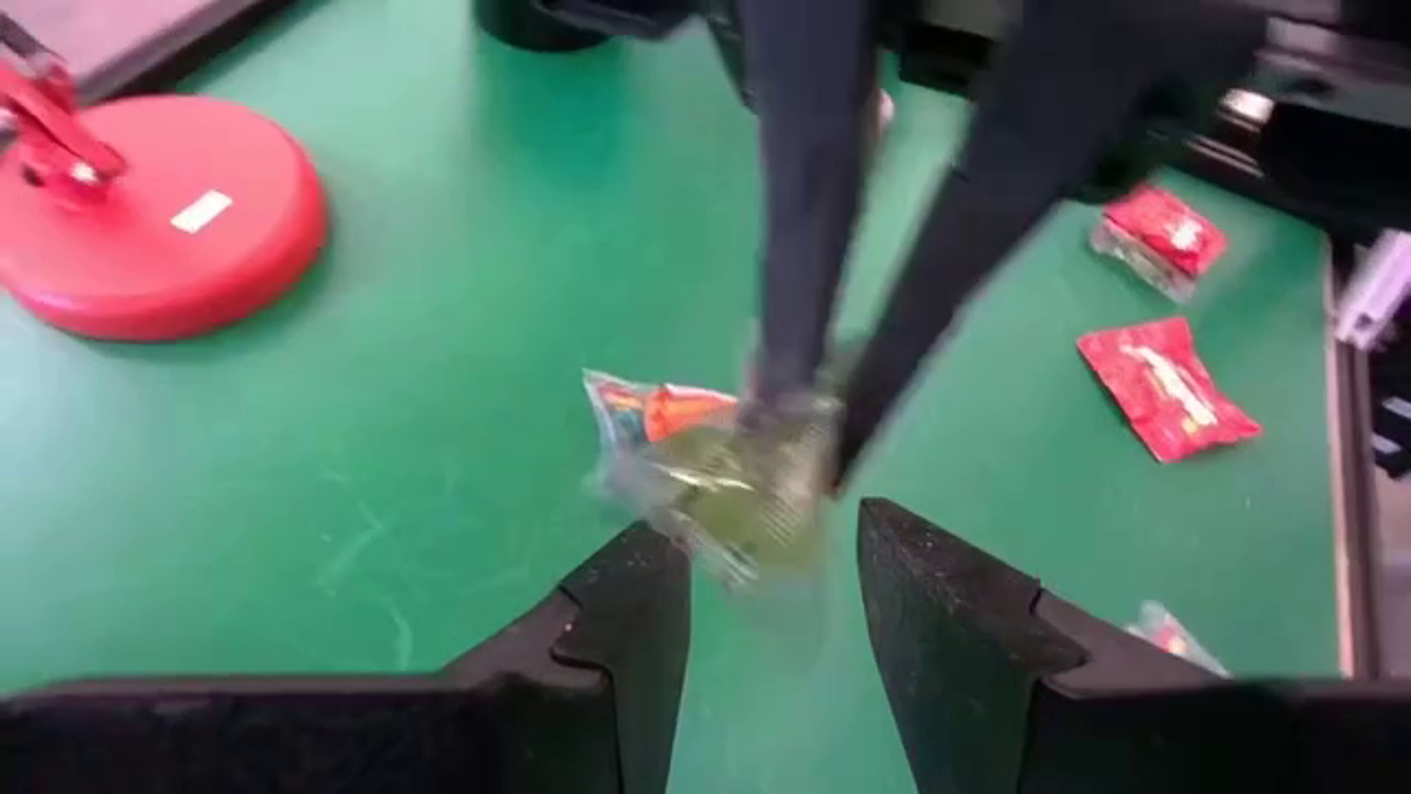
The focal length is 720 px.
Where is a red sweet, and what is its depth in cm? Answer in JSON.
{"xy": [1182, 417], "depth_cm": 39.8}
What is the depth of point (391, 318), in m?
0.366
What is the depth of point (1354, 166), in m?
0.122
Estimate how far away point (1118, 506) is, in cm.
37.1
